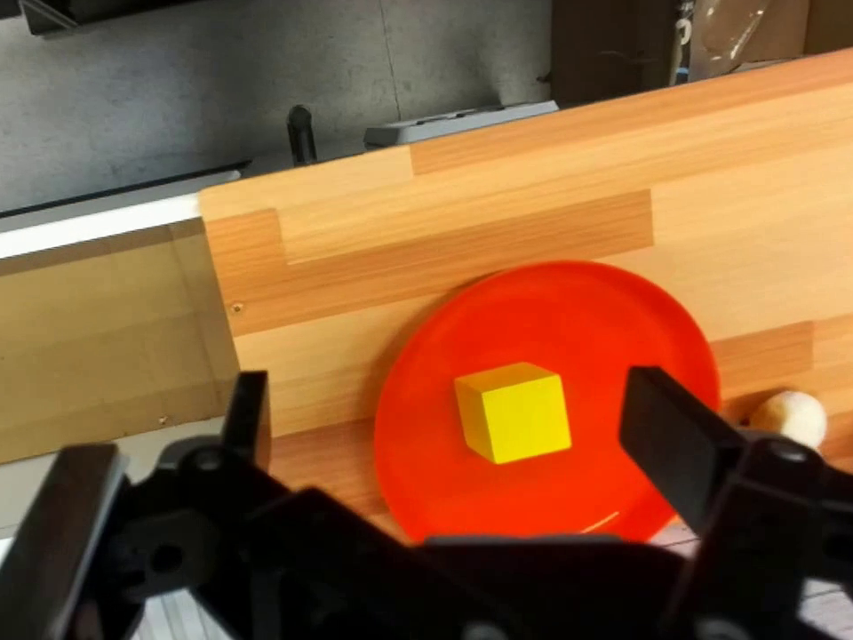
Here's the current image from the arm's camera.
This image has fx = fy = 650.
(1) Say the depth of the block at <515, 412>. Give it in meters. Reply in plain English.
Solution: From where the picture was taken, the block at <515, 412> is about 0.343 meters away.
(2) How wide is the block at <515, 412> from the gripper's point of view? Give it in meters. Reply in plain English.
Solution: The block at <515, 412> is roughly 0.057 meters across.
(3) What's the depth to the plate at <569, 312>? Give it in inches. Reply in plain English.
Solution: The camera sees the plate at <569, 312> at a depth of 14.1 inches.
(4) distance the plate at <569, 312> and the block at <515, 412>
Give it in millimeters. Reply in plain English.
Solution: The distance of the plate at <569, 312> from the block at <515, 412> is about 65 millimeters.
